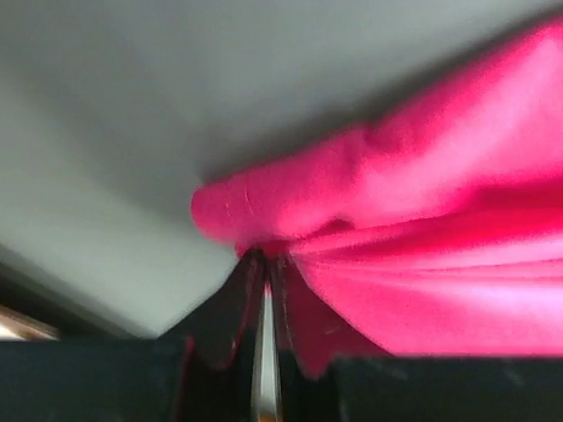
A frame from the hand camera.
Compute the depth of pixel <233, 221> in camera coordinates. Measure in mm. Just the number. 127
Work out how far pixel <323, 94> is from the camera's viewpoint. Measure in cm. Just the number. 10.4
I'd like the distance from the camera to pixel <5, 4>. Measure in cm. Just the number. 9.1
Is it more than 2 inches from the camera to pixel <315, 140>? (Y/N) Y.
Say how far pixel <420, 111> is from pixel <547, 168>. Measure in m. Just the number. 0.029
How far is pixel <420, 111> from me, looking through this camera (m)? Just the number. 0.099
